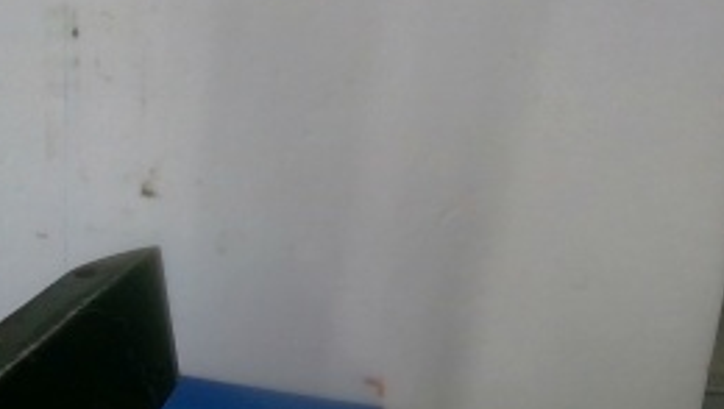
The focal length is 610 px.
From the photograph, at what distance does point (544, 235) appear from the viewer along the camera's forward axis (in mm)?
255

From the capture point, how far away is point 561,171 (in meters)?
0.252

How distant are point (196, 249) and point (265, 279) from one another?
0.035 metres

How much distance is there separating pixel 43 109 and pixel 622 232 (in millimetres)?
263

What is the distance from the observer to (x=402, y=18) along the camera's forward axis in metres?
0.258

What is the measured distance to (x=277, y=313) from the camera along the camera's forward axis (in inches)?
10.91

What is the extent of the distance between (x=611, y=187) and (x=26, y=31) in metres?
0.266

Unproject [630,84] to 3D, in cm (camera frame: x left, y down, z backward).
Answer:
(-11.0, -4.9, -24.6)

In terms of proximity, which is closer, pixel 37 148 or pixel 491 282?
pixel 491 282

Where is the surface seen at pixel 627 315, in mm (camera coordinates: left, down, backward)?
(-115, 48, -252)

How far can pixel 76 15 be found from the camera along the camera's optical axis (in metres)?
0.280

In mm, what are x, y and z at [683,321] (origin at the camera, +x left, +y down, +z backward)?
(-139, 50, -249)

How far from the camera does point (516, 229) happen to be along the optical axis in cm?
25.7

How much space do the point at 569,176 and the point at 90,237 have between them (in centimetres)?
21.8

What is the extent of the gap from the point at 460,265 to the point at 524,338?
1.70 inches

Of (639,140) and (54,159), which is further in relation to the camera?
(54,159)

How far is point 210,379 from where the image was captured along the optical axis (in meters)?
0.285

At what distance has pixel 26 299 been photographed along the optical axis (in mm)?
296

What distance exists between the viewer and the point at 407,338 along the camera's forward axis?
0.880 feet

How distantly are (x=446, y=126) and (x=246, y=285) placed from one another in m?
0.115

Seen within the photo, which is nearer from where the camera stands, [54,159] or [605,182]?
[605,182]
